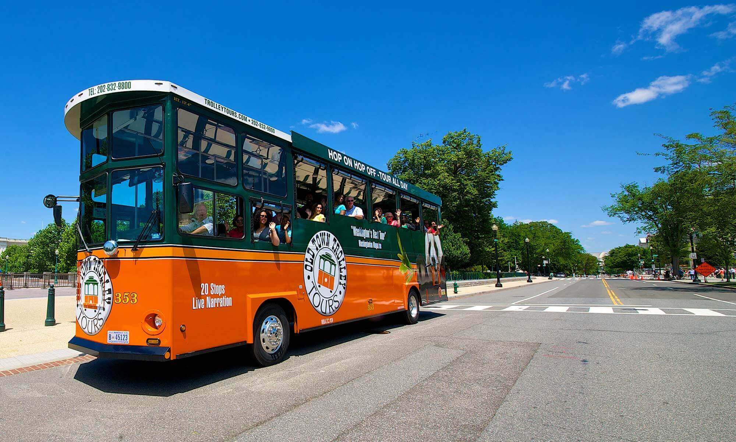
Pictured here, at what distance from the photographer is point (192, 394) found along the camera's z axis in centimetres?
531

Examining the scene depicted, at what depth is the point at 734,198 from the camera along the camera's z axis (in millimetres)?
27156

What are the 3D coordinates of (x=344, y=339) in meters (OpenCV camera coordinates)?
(-0.53, 2.65, 9.45)

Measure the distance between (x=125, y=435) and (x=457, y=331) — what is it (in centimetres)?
758

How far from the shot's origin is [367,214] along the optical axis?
10.0 metres

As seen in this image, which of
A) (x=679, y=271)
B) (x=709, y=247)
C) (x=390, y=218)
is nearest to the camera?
(x=390, y=218)

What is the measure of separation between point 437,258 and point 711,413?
983 cm

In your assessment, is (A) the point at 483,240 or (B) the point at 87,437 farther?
(A) the point at 483,240

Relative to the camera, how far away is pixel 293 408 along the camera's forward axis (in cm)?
462

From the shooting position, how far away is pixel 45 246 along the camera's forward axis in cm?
6831

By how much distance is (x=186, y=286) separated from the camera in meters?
5.45

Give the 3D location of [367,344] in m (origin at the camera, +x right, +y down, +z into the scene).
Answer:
(-0.01, 2.53, 8.63)

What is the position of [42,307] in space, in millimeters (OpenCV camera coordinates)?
(-12296, 3246, 15852)

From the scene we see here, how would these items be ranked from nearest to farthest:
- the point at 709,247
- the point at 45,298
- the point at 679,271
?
the point at 45,298 → the point at 709,247 → the point at 679,271

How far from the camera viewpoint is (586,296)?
24.2 meters

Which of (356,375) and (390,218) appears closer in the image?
(356,375)

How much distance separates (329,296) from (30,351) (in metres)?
5.74

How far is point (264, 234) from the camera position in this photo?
22.3 feet

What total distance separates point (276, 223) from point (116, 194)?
2.34 metres

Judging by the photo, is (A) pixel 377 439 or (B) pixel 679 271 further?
(B) pixel 679 271

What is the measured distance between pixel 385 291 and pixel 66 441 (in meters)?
7.38

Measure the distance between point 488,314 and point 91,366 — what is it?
1128cm

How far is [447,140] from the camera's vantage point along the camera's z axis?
155 ft
